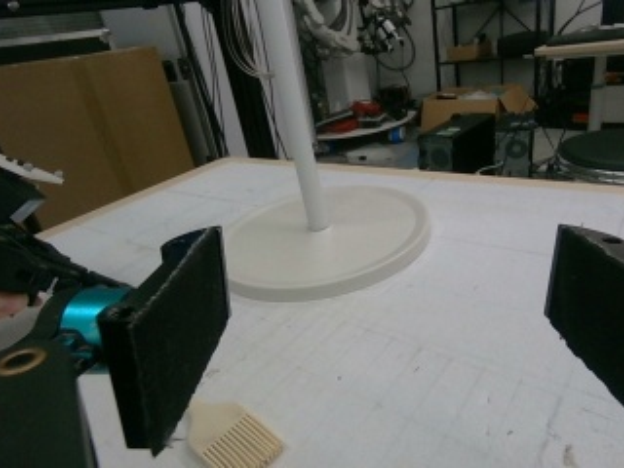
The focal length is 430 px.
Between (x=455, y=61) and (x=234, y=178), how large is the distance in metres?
2.991

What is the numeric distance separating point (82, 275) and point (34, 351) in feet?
1.024

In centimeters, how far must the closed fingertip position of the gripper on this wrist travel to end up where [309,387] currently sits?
15.7

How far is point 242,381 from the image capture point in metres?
0.260

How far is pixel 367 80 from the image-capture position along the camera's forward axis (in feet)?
11.107

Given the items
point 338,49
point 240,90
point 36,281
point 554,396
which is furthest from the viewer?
point 338,49

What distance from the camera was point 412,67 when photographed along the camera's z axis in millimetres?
3513

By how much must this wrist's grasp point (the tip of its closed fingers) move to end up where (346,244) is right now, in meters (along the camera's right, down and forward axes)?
(0.013, 0.003, 0.256)

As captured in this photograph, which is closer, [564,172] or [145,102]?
[564,172]

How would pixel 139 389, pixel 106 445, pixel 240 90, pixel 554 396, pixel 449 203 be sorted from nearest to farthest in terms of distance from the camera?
pixel 139 389 → pixel 554 396 → pixel 106 445 → pixel 449 203 → pixel 240 90

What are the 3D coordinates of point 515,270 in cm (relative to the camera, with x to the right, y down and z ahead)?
(15.0, 2.7, 30.1)

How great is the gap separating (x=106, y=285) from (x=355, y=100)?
126.74 inches

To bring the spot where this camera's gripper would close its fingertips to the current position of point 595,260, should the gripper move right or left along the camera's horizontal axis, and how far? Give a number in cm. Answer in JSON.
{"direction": "right", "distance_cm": 3.7}

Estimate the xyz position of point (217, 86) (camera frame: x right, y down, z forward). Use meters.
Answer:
(-0.336, -0.529, 1.547)

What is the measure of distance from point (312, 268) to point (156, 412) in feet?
0.891

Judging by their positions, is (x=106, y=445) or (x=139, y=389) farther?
(x=106, y=445)

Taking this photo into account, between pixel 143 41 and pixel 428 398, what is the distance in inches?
101.96

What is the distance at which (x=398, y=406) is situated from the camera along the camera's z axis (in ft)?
0.715

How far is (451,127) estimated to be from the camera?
1800 millimetres

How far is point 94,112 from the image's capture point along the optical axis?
76.88 inches

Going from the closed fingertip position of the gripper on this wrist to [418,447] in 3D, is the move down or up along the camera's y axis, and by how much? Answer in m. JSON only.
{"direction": "down", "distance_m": 0.094}

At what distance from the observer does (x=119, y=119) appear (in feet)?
6.673

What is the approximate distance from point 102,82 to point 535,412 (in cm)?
218.9

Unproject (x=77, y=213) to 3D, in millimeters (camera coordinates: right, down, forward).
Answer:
(-1054, -92, 1985)

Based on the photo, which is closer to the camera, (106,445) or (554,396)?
(554,396)

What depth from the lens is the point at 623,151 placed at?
3.294 feet

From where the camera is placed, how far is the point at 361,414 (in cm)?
21.9
